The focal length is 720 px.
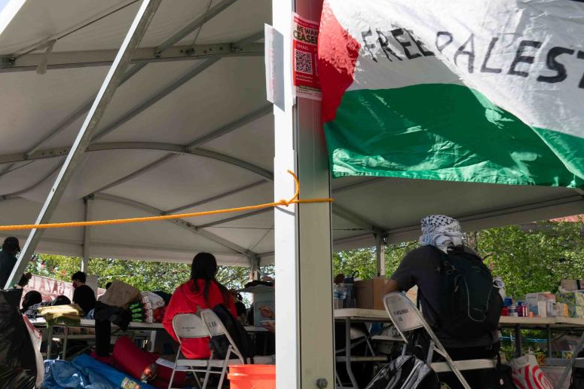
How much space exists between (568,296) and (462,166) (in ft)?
18.1

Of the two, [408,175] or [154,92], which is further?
[154,92]

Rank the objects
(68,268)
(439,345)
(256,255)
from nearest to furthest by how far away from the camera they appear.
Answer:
(439,345) < (256,255) < (68,268)

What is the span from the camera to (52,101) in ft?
25.8

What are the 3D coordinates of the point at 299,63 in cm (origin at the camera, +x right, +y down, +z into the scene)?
(3, -53, 296)

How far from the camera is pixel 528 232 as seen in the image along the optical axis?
73.0ft

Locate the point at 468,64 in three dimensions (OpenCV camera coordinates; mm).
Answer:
(602, -444, 2499)

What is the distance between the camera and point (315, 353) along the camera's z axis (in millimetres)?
2744

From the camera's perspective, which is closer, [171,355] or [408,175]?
[408,175]

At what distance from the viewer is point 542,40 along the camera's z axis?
243 centimetres

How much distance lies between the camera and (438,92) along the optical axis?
2.78 m

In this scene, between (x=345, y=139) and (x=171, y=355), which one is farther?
(x=171, y=355)

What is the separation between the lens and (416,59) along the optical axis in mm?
2796

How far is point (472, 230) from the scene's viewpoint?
1151 cm

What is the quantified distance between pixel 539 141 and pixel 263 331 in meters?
5.03

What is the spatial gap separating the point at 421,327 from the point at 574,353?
117cm

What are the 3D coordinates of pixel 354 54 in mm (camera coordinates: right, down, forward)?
(247, -553, 2883)

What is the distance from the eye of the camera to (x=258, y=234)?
14.3 meters

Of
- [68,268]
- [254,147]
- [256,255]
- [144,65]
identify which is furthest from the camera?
[68,268]

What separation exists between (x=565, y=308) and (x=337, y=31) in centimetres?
530

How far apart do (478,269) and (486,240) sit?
17.8m

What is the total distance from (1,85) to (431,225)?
451cm

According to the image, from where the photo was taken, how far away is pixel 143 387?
23.8 feet
